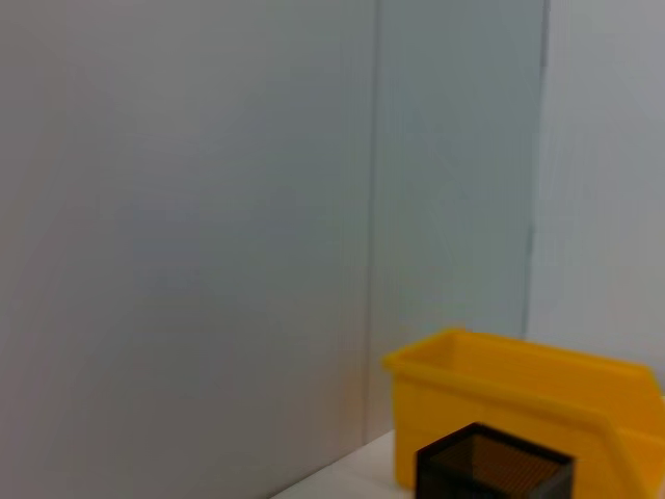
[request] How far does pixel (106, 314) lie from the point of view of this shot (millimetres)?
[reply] about 408mm
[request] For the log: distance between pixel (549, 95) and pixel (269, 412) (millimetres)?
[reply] about 625mm
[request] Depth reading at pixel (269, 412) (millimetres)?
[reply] about 533mm
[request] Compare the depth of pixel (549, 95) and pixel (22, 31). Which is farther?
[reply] pixel (549, 95)
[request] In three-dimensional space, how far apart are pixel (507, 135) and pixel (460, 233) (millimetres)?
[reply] about 172mm
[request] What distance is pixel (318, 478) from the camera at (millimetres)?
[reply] about 578mm
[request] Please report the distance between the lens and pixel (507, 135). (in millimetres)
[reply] about 842mm
